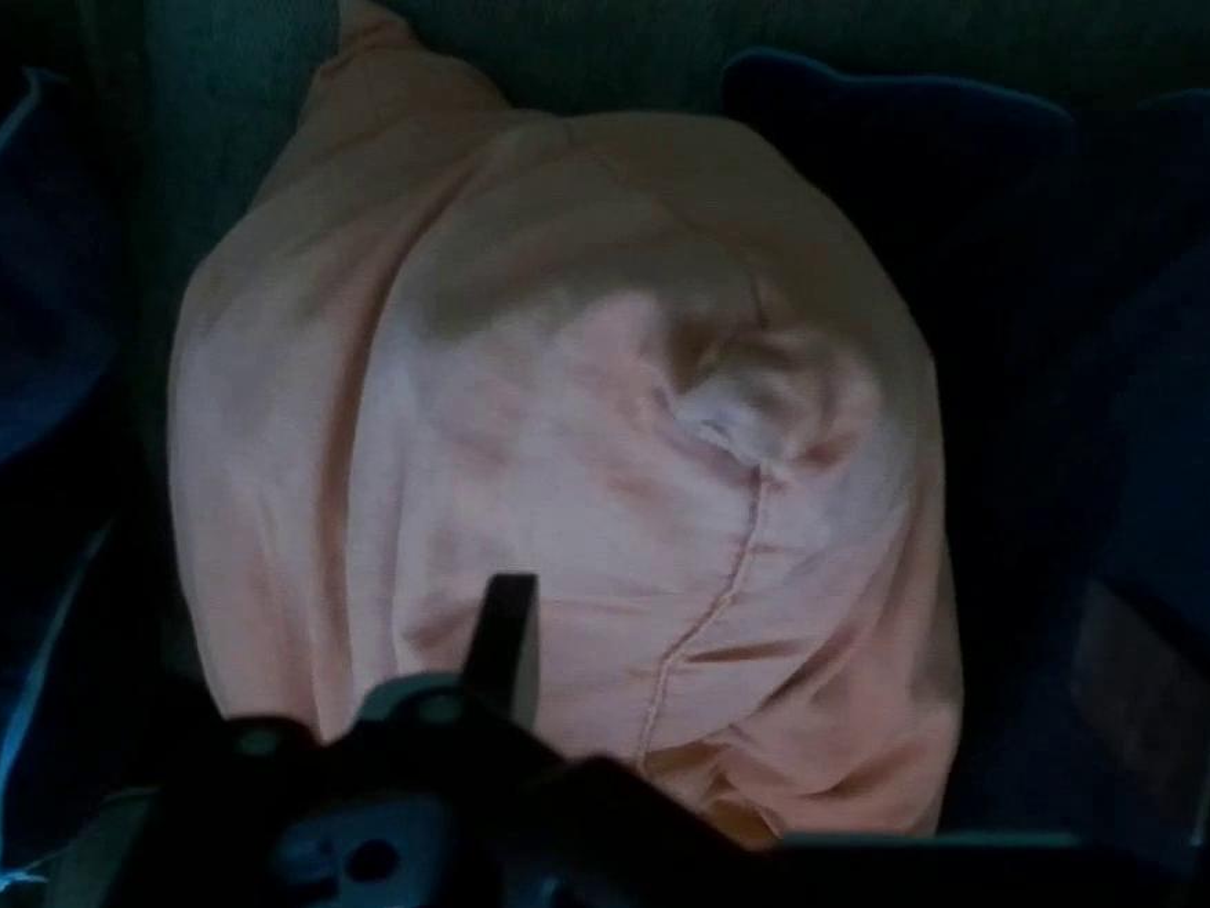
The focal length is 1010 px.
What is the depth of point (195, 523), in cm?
30.7
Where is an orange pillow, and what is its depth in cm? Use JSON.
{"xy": [555, 363], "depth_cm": 18.1}
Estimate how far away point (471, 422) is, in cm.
19.8
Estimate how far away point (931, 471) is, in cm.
26.1
